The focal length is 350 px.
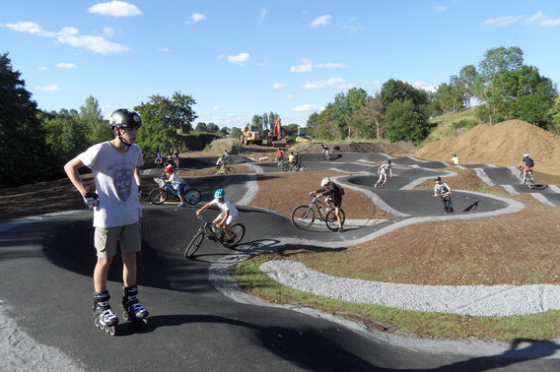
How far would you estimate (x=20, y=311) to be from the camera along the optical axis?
16.2ft

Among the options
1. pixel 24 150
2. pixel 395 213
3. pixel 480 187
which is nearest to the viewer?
pixel 395 213

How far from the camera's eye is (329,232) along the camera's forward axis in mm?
15215

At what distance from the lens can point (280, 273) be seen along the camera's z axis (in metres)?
10.7

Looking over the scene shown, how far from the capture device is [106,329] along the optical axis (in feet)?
14.0

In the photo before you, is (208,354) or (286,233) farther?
(286,233)

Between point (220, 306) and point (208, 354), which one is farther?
point (220, 306)

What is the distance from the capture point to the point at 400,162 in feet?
142

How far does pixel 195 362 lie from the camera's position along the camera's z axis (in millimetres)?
3906

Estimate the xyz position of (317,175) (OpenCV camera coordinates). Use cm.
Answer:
(313, -85, 2899)

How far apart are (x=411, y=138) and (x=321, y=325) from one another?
217ft

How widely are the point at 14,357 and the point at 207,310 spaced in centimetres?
238

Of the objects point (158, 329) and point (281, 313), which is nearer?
point (158, 329)

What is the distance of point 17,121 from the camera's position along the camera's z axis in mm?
33605

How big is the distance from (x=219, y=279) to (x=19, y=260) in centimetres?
488

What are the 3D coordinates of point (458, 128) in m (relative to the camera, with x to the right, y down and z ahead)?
(32.86, -10.58, 65.01)

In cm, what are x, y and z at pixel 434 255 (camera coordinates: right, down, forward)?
(479, 216, 1095)

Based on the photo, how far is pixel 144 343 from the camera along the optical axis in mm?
4126

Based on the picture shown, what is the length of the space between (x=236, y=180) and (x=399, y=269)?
56.3 ft

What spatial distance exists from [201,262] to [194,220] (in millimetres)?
2878

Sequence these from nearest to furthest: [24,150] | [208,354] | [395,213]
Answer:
[208,354]
[395,213]
[24,150]

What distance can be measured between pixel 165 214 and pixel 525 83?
73.3 meters

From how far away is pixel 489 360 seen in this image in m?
5.96
